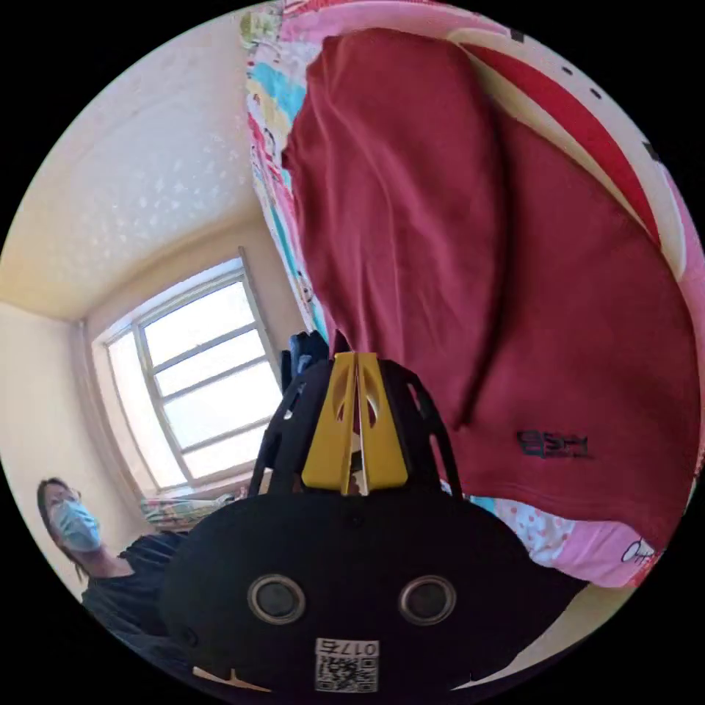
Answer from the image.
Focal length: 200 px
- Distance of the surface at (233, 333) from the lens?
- 57.3 in
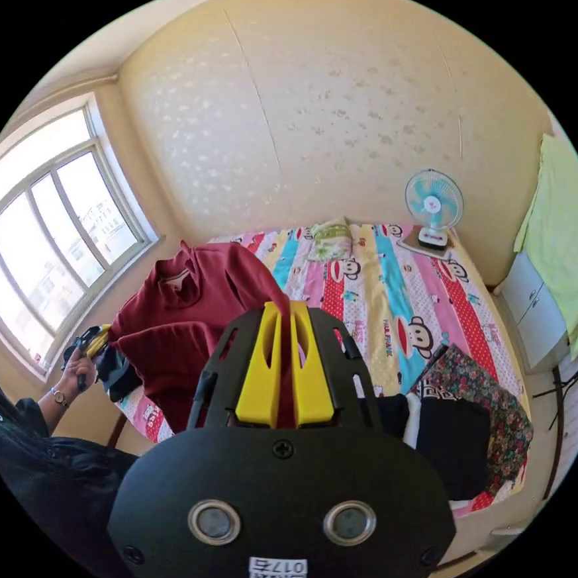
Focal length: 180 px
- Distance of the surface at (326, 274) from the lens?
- 36.5 in
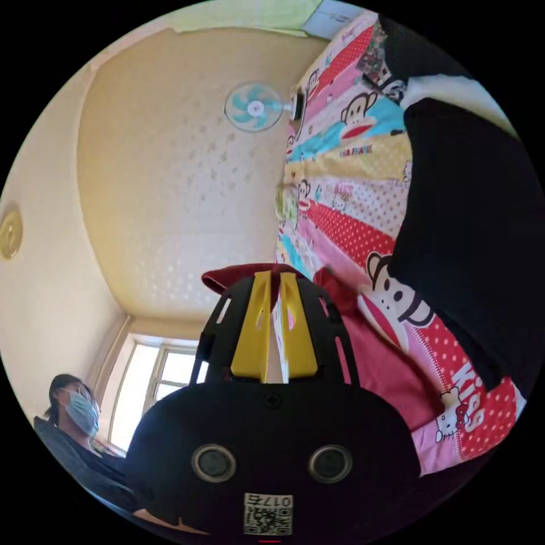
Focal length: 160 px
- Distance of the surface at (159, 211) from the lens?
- 43.8 in
